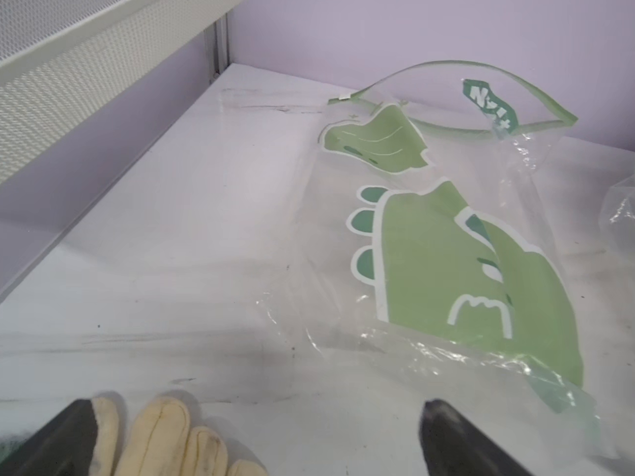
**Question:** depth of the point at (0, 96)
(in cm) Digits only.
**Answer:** 11.7

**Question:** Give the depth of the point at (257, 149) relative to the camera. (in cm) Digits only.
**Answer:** 39.4

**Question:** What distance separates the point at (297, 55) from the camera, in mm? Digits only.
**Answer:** 508

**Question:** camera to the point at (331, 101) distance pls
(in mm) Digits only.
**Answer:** 438

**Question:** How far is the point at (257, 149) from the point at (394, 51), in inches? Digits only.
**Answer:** 9.3

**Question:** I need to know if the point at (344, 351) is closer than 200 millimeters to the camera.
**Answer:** no

